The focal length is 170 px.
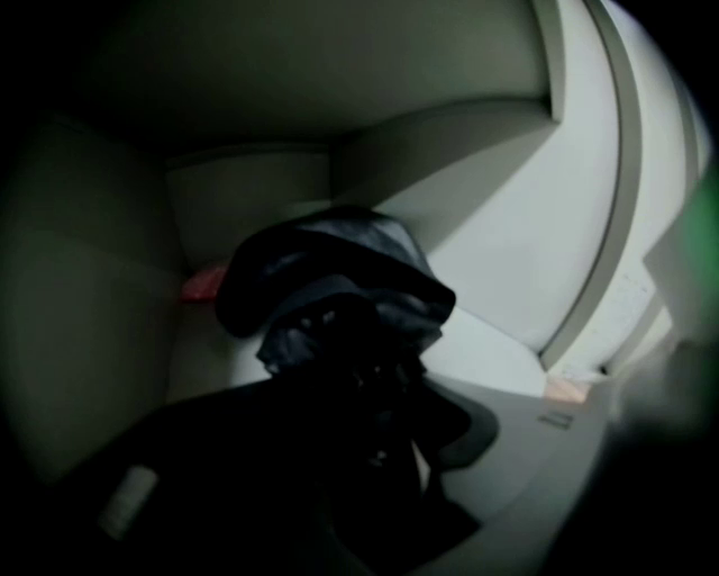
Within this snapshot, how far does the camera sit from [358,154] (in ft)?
0.769

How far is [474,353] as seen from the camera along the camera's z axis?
127 millimetres

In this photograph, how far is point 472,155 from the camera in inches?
4.65

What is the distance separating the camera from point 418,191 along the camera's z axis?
0.181 m

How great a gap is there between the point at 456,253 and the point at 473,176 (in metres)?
0.081

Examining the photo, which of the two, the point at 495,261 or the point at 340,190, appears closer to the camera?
the point at 495,261

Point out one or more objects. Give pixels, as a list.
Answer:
- dark folded umbrella (336, 286)

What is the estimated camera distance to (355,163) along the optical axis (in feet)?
0.813

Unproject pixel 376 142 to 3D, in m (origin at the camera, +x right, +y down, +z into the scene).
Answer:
(0.022, -0.210, 0.199)

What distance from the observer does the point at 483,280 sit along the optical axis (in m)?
0.153

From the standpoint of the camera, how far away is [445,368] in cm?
11.6

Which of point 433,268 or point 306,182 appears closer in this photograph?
point 433,268

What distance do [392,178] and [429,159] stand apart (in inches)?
2.36

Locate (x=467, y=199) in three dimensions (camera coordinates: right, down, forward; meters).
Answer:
(0.105, -0.087, 0.140)

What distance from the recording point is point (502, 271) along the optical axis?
13.4 centimetres

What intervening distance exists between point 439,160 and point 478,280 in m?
0.134

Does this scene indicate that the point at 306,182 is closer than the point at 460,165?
No

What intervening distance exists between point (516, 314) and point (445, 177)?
6.16 inches
